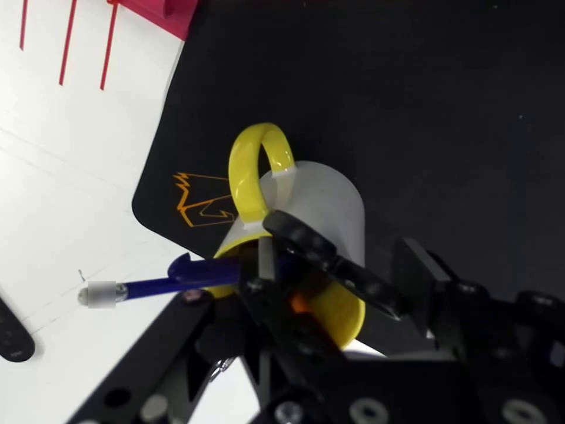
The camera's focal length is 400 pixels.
farther from viewpoint the blue pen seen at (206, 270) vs the point at (548, 221):
point at (548, 221)
farther from viewpoint the white mug seen at (328, 199) vs the point at (382, 206):
point at (382, 206)
depth at the black mat seen at (415, 118) (inches):
9.7
the point at (196, 108) camera depth (inches):
10.4
est. distance the black mat seen at (415, 118) to the white mug seen at (328, 199) (inches):
3.0
lens-to-point at (313, 166) distance (inches):
10.2
